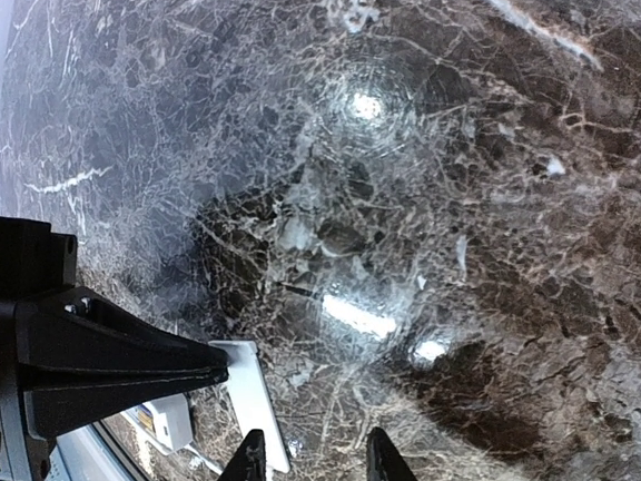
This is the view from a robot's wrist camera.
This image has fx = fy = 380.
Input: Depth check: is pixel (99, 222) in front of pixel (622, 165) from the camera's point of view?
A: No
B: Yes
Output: A
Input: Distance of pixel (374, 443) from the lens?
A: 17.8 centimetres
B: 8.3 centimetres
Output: B
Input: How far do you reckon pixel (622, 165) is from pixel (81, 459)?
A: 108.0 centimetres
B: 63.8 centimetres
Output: B
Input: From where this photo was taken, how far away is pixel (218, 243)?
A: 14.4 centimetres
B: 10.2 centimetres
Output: A
